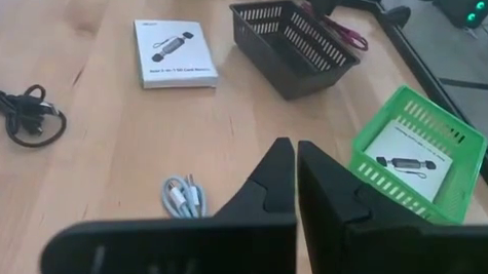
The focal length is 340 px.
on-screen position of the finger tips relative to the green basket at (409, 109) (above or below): below
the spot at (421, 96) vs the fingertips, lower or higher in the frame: higher
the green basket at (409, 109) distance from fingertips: 35.1 cm
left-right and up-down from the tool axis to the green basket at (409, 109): right 16.6 cm; down 9.1 cm
